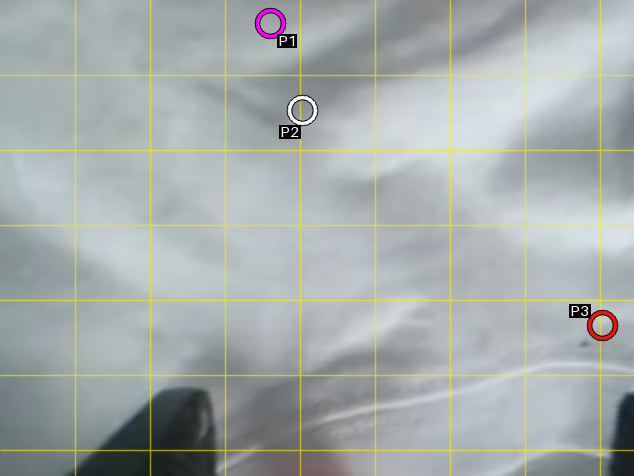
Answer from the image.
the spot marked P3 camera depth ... 0.194 meters
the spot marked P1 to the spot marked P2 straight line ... 0.016 meters
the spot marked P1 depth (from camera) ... 0.169 meters
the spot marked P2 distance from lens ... 0.173 meters
